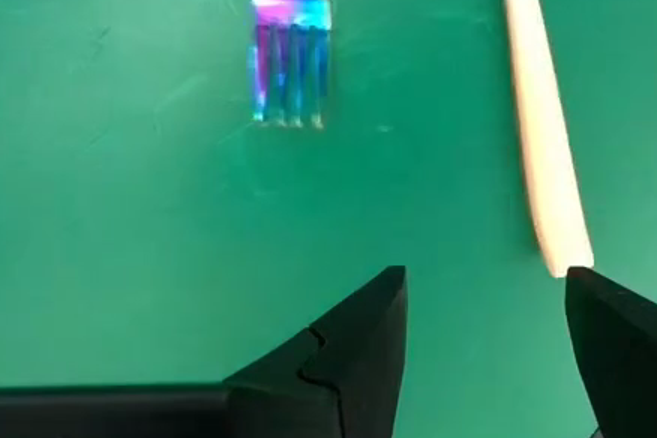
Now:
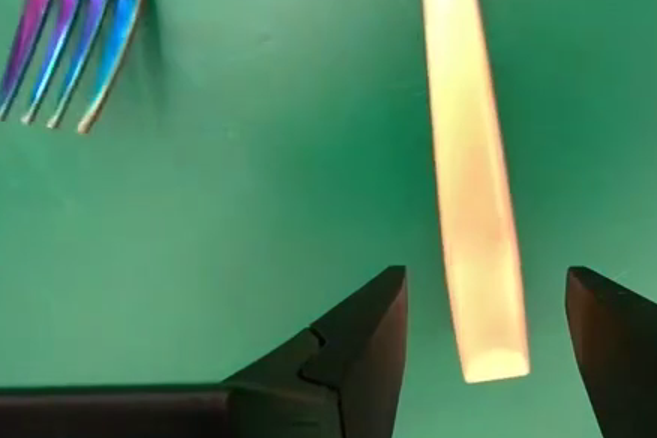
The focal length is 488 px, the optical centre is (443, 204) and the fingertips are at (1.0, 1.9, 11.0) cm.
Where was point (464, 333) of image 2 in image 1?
[547, 240]
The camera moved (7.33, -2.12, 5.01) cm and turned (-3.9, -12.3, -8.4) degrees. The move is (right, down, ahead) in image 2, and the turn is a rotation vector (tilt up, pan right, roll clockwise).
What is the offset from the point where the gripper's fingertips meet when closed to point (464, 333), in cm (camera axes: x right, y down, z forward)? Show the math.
Match in image 1: (547, 240)
Lens distortion: small
With the camera's turn undone = (547, 240) rotated by (3.9, 12.3, 8.4) degrees = (658, 232)
Shift in x = 658 - 464 = 194 px
Pixels from centre = 658 - 443 = 215 px
Depth = (focal length * move right - pixels from centre * move ahead) / shift = (488 * 7.33 - 215 * 5.01) / 194 = (3577.04 - 1077.15) / 194 = 2499.89 / 194 = 12.9 cm
Right of the camera = (x - centre x) * depth / focal length = (464 - 443) * 12.9 / 488 = 0.6 cm
Down from the camera = (y - centre y) * depth / focal length = (333 - 204) * 12.9 / 488 = 3.4 cm
Offset = (right, down, depth) - fingertips = (0.6, 3.4, 12.9) - (1.0, 1.9, 11.0) = (-0.4, 1.5, 1.9) cm
Between the fingers? no
